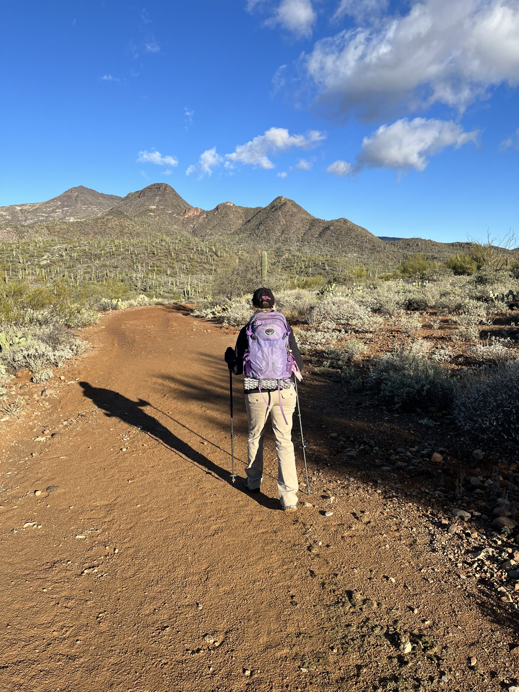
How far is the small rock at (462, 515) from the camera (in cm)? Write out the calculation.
Edge pixels: (451, 509), (471, 518)
Physical size ≈ 18.4 cm
Size in the image = √((471 − 451)² + (518 − 509)²) = 22 px
Focal length ≈ 380 px
Depth = focal length × physical size ÷ size in the image = 380 × 18.4 ÷ 22 = 317.8 cm
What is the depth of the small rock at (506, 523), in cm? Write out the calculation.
Edge pixels: (490, 525), (518, 525)
Physical size ≈ 23.1 cm
Size in the image = 518 − 490 = 28 px
Depth = focal length × physical size ÷ size in the image = 380 × 23.1 ÷ 28 = 313.5 cm
